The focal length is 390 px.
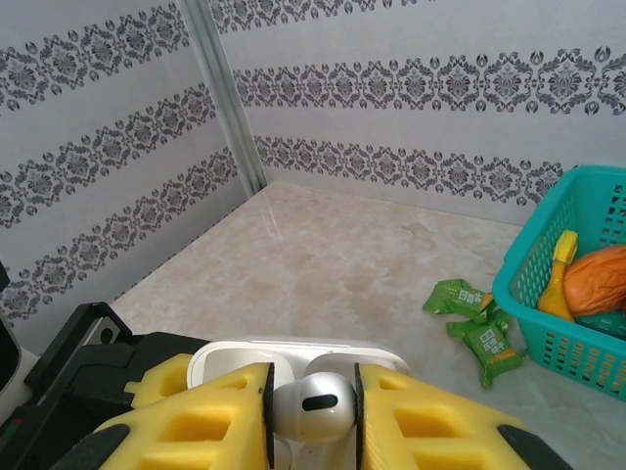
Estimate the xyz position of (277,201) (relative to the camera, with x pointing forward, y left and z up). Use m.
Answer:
(0.779, 0.073, 0.077)

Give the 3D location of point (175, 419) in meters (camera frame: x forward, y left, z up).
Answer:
(0.069, 0.025, -0.032)

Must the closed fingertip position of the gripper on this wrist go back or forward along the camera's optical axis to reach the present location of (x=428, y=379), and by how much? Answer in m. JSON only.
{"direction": "forward", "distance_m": 0.306}

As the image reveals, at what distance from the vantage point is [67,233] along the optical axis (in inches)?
23.92

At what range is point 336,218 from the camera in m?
0.678

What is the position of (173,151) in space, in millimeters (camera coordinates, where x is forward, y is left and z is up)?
(717, 261, 164)

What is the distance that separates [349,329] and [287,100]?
0.435 metres

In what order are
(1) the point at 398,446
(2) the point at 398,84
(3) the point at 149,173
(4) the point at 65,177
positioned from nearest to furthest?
(1) the point at 398,446 → (2) the point at 398,84 → (4) the point at 65,177 → (3) the point at 149,173

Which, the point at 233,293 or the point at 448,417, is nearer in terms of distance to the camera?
the point at 448,417

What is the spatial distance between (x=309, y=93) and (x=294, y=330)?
39.9 centimetres

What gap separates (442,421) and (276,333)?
442 millimetres

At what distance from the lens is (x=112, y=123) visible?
62.4 cm

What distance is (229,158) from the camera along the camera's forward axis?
819 mm

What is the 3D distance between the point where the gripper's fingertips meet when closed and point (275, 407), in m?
0.011

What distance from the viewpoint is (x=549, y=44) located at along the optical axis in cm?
41.3

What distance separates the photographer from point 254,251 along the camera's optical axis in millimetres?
657

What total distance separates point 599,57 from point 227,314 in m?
0.534

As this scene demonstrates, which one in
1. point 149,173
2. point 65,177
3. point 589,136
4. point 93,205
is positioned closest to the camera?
point 589,136

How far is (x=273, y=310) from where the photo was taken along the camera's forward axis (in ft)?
1.744

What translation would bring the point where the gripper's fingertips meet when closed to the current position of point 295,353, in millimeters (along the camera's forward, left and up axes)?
(6, 5, 6)

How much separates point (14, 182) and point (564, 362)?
708 mm

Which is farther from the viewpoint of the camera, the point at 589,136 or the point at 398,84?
the point at 398,84

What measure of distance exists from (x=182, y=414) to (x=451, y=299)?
1.422ft

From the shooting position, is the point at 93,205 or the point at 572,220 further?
the point at 93,205

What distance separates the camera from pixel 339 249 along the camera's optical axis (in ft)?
1.997

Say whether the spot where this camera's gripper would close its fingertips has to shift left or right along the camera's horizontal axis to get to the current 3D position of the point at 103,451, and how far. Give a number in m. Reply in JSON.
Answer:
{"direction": "left", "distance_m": 0.032}

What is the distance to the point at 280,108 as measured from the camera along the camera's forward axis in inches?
28.31
